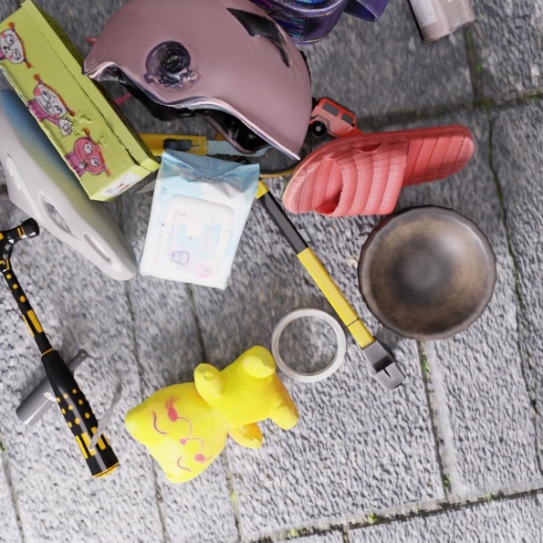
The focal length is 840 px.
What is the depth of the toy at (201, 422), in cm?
101.5
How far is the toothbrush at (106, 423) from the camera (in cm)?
96.4
